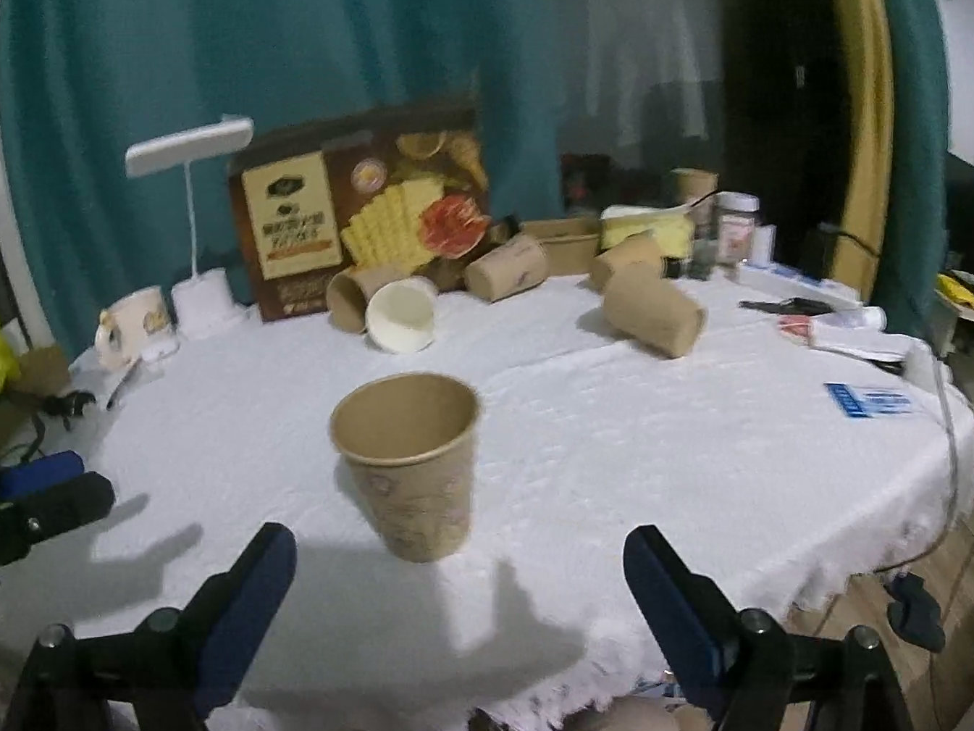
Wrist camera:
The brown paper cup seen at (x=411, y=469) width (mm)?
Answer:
About 61 mm, judging by the image.
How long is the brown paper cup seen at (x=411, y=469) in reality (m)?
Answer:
About 0.099 m.
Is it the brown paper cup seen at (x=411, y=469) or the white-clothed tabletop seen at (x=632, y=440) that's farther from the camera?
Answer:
Looks like the white-clothed tabletop.
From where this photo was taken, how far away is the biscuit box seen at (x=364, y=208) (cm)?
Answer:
I'd estimate 50.9 cm.
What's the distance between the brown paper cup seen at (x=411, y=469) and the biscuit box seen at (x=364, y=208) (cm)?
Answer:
approx 43.2 cm
